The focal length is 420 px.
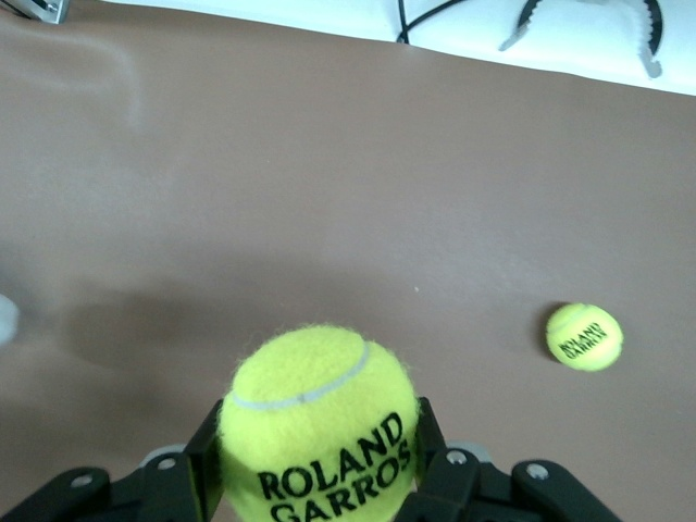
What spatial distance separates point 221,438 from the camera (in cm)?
12.7

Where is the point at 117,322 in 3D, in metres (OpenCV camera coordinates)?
(-0.295, 0.076, 0.531)

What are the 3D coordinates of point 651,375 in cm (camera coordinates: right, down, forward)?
(32.9, 12.3, 45.5)

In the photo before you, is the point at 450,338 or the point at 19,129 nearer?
the point at 450,338

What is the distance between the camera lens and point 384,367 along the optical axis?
132 mm

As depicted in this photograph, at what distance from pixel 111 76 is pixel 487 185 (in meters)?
0.495

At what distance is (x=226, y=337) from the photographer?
513 millimetres

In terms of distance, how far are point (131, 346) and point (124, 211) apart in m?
0.171

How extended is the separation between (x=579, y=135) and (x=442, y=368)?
30.5cm

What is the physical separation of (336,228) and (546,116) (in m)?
0.271

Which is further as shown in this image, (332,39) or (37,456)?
(37,456)

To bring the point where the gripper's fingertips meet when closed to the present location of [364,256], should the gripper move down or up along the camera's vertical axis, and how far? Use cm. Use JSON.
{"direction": "up", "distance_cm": 6.8}

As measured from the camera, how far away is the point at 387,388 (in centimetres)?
12.5

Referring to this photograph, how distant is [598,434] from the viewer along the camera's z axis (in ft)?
1.508

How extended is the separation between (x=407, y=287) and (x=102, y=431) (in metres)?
0.426

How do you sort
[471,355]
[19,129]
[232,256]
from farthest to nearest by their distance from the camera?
[19,129], [232,256], [471,355]

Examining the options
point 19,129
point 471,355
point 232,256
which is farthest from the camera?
point 19,129

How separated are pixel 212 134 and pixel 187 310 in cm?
22.1

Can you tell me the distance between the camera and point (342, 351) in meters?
0.132

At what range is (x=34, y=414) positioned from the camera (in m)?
0.542

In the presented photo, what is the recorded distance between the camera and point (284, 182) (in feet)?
1.670

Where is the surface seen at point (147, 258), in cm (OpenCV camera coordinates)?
(-25.6, -0.6, 52.8)

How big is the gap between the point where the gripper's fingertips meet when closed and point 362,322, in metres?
0.331

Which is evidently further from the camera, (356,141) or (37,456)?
(37,456)

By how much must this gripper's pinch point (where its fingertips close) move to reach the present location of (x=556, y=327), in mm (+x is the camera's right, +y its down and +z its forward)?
(223, 7, 267)

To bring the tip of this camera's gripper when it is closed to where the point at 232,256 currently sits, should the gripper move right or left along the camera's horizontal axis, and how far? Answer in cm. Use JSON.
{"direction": "left", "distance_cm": 13.4}

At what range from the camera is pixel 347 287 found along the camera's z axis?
49.7cm
